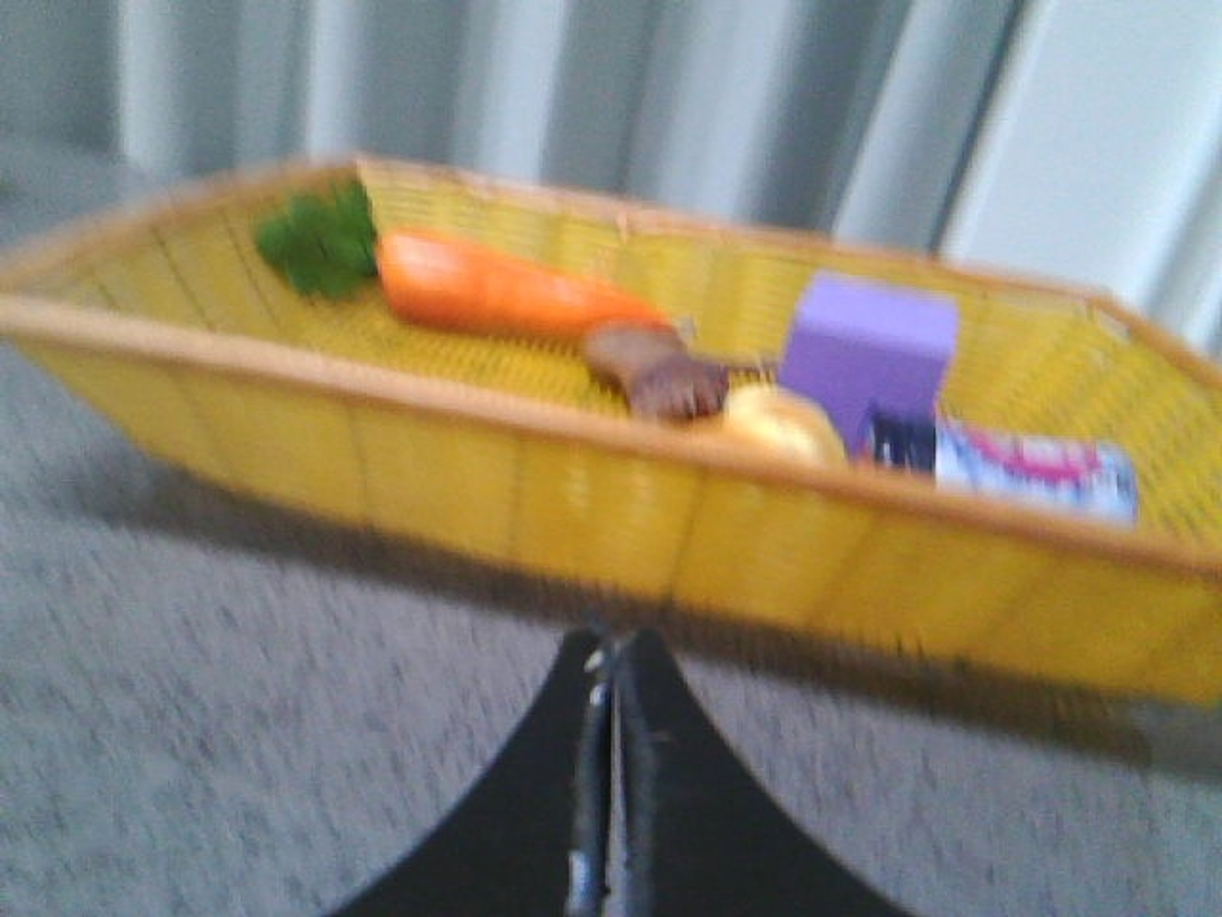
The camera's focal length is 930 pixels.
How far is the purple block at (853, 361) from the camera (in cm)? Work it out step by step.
Physical size ≈ 5.8 cm
Edges: (789, 342), (939, 386)
Size in pixels = sqrt((939 - 789)^2 + (386 - 342)^2) = 156 px
Distance = focal length * physical size / size in pixels = 930 * 5.8 / 156 = 34.6 cm
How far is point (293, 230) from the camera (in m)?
0.400
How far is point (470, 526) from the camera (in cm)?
26.3
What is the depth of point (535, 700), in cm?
9.3
